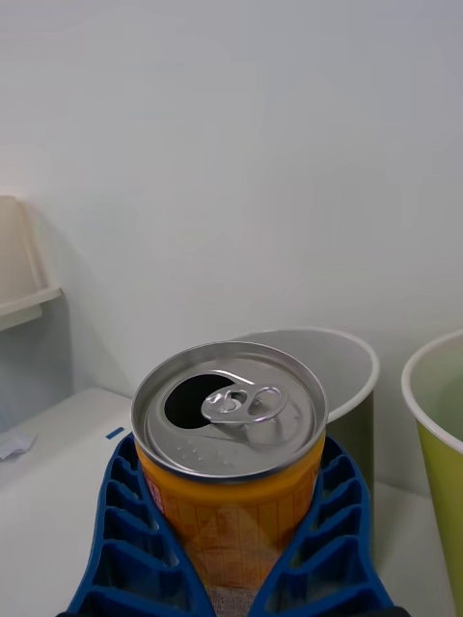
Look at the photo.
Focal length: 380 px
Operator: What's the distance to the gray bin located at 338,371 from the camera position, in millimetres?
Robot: 386 millimetres.
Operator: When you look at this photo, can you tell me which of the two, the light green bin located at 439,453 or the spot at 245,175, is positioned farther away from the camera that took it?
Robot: The spot at 245,175.
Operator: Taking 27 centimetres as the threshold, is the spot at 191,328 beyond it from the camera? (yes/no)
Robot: Yes.
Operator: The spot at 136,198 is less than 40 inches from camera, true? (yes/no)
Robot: Yes.
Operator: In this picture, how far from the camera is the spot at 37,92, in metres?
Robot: 0.660 metres.
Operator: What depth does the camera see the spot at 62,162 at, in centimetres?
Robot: 68.9 centimetres.
